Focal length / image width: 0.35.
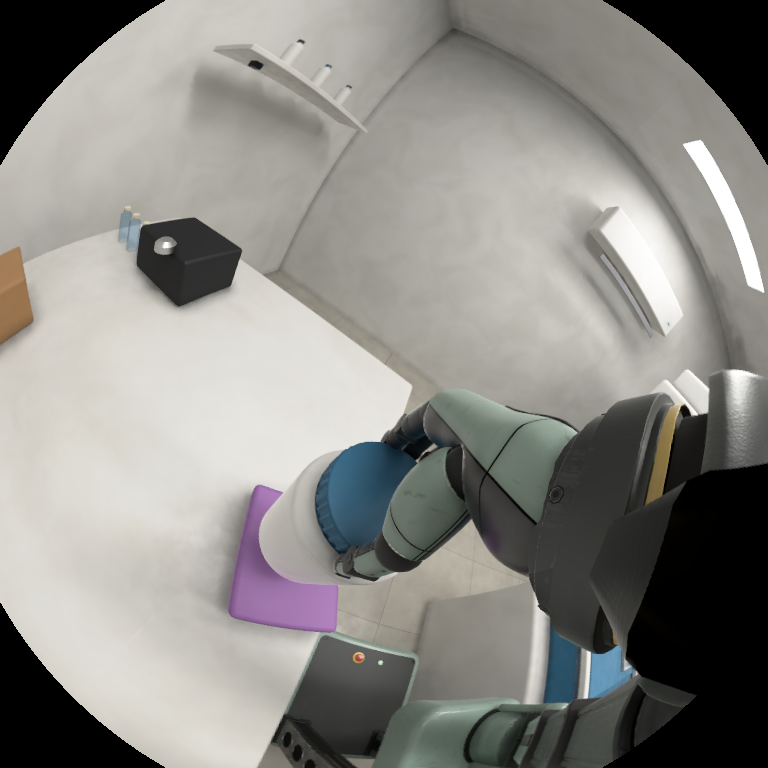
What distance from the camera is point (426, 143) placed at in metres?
1.536

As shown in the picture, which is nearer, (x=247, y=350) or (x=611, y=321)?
(x=247, y=350)

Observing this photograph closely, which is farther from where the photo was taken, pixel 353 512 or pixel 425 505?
pixel 353 512

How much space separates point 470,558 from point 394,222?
2666 millimetres

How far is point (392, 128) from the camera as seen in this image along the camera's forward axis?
1.511 meters

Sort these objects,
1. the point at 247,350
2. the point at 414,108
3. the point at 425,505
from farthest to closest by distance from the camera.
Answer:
1. the point at 414,108
2. the point at 247,350
3. the point at 425,505

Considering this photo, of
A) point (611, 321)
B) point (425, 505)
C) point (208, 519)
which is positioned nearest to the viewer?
point (425, 505)

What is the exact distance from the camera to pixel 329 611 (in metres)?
0.284

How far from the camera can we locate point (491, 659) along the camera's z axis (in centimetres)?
57.0

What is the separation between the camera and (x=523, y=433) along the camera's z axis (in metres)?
0.065

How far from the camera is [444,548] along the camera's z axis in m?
1.440

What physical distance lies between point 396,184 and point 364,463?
237.9 centimetres

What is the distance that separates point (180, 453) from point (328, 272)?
2.352 meters

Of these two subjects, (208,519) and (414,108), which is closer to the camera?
(208,519)

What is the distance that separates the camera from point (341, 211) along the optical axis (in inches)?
79.95

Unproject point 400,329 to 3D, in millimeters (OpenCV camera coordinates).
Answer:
(157, -520, 2499)

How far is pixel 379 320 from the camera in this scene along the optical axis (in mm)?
2508

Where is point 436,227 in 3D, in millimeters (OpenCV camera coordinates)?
(437, -1303, 1924)

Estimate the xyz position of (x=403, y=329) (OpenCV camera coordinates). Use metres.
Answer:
(0.185, -0.518, 2.491)

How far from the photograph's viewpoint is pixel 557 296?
6.259 feet

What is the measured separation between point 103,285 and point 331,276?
2.153 m

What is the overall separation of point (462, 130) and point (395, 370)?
227.6cm

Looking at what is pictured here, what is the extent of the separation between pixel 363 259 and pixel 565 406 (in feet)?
8.349
